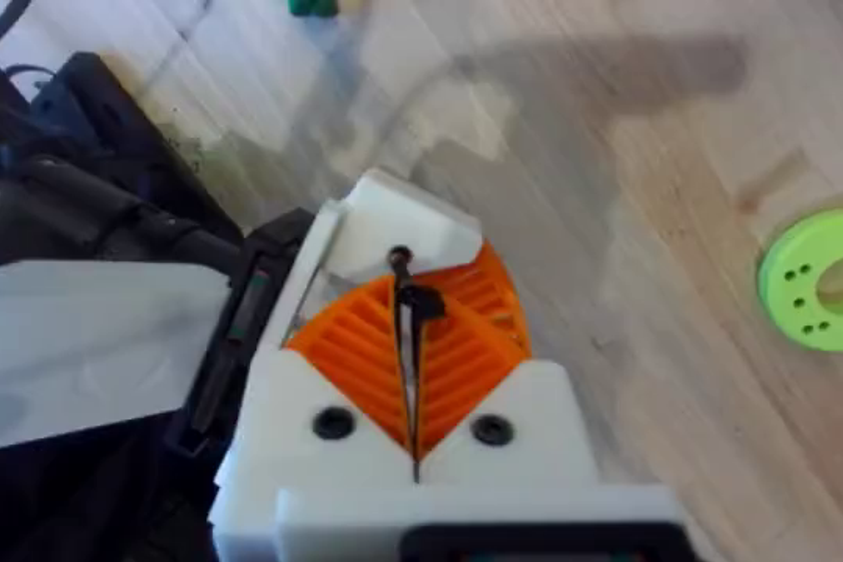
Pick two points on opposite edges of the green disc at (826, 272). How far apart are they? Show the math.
Physical span ≈ 8.7 cm
Endpoints: (826, 212), (826, 349)
Span in the image = 349 - 212 = 137 px
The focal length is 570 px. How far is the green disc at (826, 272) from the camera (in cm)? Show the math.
Distance from the camera = focal length · physical span / span in the image = 570 · 8.7 / 137 = 36.2 cm
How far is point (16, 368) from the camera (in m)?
0.16
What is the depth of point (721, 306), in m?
0.38
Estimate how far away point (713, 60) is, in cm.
33.4
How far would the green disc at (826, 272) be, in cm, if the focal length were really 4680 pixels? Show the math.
Distance from the camera = focal length · physical span / span in the image = 4680 · 8.7 / 137 = 297.2 cm
